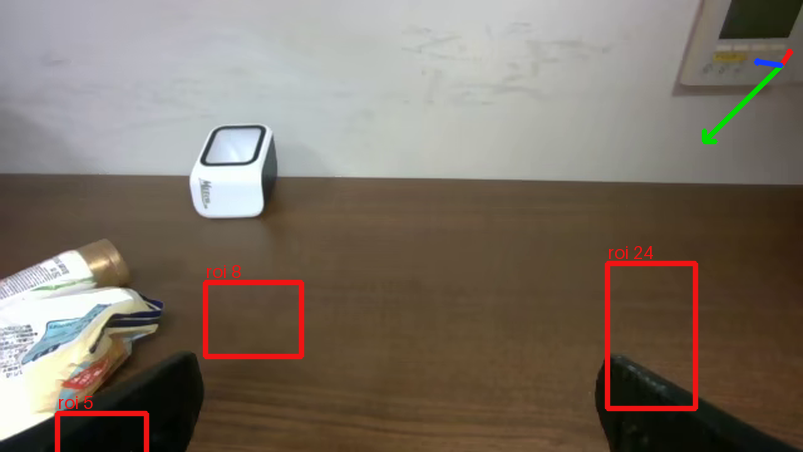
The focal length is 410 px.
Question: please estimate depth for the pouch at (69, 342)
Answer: 25.1 cm

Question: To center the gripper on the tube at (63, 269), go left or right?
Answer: Left

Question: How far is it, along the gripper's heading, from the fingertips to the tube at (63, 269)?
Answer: 23.4 cm

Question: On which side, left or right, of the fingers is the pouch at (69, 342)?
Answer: Left

